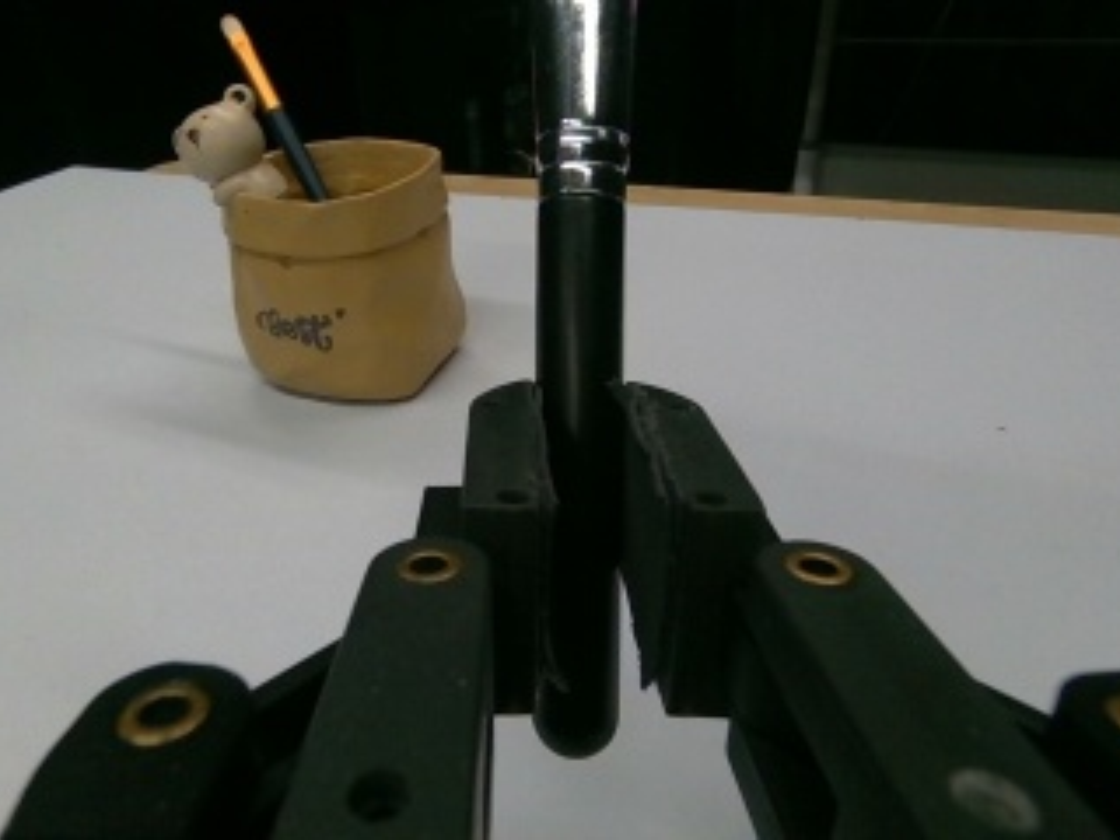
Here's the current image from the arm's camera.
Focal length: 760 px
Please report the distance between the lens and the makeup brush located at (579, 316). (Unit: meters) Somewhere near 0.088 meters.
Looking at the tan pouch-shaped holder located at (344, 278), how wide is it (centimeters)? Just about 7.9 centimeters.
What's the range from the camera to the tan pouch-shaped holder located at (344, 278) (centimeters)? The depth is 24.6 centimeters.
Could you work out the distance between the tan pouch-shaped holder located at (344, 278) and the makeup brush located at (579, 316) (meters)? Around 0.174 meters.
